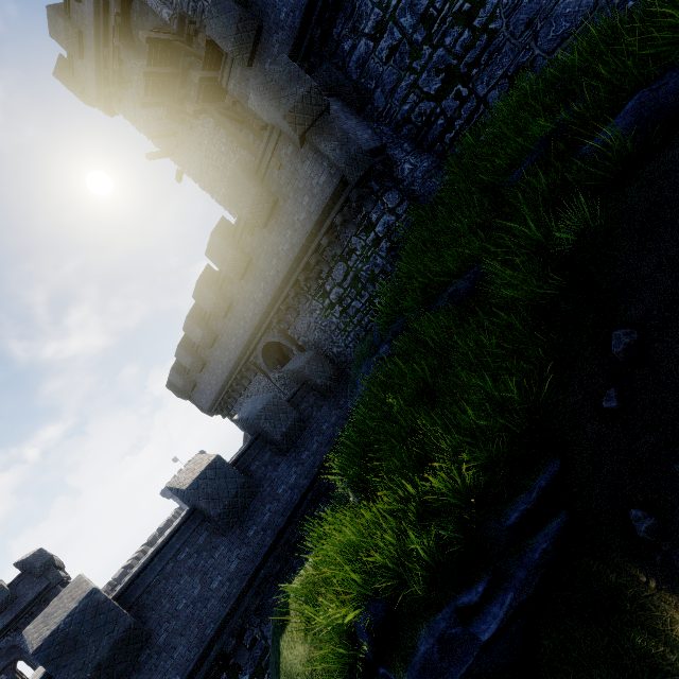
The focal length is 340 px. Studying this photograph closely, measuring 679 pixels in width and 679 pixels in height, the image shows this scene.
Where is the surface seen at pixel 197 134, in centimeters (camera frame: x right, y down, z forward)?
(-750, -1087, 1797)

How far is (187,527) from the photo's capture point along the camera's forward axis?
9703 millimetres

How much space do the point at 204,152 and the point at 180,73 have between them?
3.37 m

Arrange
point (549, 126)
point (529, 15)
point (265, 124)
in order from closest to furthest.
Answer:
point (549, 126), point (529, 15), point (265, 124)

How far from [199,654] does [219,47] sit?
19973 millimetres

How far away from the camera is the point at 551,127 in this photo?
237 inches

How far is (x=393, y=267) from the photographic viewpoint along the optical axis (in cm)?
1066

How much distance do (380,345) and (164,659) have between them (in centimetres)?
937

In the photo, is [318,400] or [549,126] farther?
[318,400]

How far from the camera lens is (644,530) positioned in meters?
3.16

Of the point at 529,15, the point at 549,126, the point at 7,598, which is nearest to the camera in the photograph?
the point at 549,126

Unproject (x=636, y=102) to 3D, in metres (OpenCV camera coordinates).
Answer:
(4.40, -3.52, 5.04)

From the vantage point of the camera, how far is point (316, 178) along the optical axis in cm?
1071

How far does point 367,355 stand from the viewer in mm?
10281

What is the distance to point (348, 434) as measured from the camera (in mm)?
6496

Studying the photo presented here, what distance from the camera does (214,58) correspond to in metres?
14.0

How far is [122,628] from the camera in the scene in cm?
771

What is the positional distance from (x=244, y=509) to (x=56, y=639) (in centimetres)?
459

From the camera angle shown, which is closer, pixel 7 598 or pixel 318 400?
pixel 318 400

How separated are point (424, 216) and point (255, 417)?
27.9 ft

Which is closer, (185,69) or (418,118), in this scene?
(418,118)

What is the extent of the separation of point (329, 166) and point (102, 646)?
43.5 feet

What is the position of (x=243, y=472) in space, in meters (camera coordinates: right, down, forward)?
(-3.17, 4.40, 11.21)
